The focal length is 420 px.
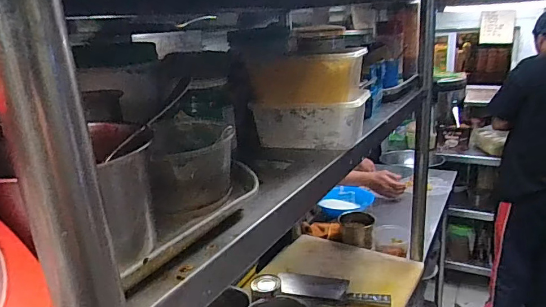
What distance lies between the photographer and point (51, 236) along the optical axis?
21.9 centimetres

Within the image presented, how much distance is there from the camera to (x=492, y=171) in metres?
2.474

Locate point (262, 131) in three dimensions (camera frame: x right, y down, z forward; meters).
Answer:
(-0.016, -0.034, 0.643)

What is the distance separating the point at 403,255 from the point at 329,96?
31.38 inches

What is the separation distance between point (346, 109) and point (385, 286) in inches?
27.96

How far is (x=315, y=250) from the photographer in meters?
1.311

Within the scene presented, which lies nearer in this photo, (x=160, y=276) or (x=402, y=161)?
(x=160, y=276)

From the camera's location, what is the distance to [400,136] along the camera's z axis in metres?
2.417

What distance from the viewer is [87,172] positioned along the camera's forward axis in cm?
22.3

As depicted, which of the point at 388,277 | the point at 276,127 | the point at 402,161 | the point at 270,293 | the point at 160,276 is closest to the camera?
the point at 160,276

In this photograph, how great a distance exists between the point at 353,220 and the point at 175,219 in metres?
1.011

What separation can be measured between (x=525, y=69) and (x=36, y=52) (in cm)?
197.6

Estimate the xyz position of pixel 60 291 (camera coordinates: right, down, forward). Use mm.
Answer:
(-116, 75, 227)

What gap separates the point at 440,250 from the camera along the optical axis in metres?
1.854

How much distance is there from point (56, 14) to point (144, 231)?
0.197m

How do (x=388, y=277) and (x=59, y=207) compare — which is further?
(x=388, y=277)

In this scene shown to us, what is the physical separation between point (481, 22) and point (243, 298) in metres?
2.205

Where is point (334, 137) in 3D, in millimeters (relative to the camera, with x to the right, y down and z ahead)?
(89, -23, 608)

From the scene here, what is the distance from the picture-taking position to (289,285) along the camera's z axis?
111.0 cm

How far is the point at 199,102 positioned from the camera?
1.688 feet

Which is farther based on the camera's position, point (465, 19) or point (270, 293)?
point (465, 19)

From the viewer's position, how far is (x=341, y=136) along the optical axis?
606mm

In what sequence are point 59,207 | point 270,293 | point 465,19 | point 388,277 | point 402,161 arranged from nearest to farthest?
point 59,207, point 270,293, point 388,277, point 402,161, point 465,19
